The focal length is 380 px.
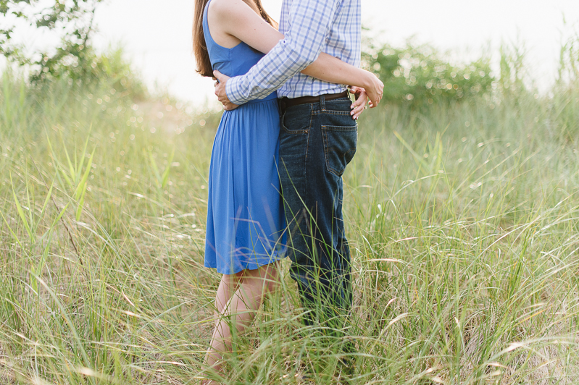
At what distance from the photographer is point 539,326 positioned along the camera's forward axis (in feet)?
4.74

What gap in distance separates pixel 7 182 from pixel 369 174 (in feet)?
7.94

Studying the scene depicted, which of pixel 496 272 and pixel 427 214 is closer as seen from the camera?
pixel 496 272

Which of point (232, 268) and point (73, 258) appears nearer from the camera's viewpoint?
point (232, 268)

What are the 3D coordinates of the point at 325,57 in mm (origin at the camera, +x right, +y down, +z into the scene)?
(120, -446, 1269)

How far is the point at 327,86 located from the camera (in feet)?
4.32

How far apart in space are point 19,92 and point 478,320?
171 inches

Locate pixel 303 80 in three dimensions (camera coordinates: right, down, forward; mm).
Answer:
(50, -383, 1313)

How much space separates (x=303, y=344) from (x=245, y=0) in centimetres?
117

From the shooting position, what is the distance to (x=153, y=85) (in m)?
6.89

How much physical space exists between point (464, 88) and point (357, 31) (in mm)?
4037

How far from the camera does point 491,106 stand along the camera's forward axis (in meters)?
4.44

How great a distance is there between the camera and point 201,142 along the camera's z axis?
452 cm

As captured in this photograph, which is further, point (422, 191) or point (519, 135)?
point (519, 135)

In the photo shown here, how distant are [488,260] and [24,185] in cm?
269

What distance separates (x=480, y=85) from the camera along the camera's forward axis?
15.5 ft

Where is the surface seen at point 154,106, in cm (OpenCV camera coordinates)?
(-226, -145, 645)

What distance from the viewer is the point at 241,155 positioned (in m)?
1.39

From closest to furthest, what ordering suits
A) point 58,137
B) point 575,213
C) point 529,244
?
1. point 529,244
2. point 575,213
3. point 58,137

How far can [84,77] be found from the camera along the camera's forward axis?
529 centimetres

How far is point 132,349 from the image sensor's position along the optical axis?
1.54m

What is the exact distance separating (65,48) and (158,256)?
98.8 inches

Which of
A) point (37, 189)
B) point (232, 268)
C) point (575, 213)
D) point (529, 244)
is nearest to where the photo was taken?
point (232, 268)
